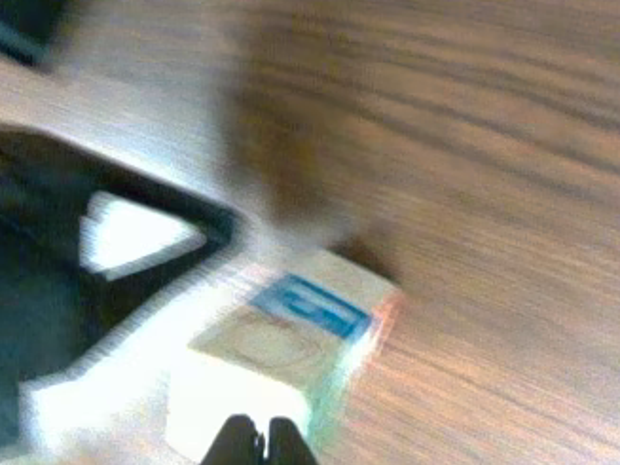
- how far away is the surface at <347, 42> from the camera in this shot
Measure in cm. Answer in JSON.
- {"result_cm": 20.3}
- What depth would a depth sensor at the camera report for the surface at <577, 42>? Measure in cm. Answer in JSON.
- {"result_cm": 17.7}
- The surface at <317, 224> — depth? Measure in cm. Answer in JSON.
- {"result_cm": 22.2}
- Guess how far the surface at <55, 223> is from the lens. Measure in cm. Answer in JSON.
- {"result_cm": 13.7}
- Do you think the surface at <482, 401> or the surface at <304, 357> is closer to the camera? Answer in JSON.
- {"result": "surface at <304, 357>"}
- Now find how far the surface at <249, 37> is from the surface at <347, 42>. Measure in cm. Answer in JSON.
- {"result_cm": 3.7}
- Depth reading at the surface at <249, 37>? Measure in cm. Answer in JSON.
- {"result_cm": 21.7}
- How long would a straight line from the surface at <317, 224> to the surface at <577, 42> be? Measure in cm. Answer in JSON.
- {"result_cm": 9.8}
